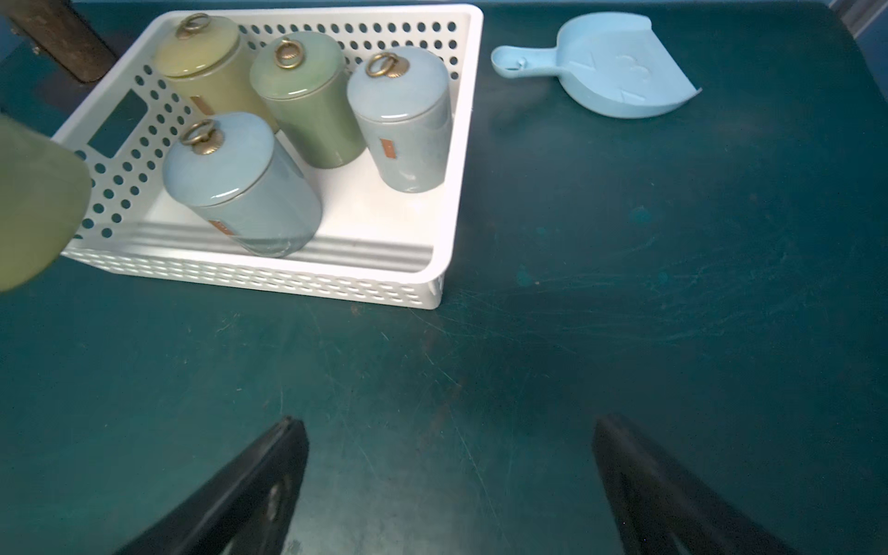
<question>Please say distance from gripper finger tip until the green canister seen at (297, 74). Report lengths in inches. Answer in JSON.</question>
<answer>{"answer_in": 11.1}</answer>
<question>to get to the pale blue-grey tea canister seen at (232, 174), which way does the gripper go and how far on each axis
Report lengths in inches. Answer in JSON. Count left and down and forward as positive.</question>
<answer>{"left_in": 6.0, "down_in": -1.7, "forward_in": 6.2}</answer>
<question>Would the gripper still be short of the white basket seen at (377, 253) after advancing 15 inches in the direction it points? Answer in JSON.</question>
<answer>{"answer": false}</answer>
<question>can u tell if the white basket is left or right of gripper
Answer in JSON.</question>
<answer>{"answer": "left"}</answer>
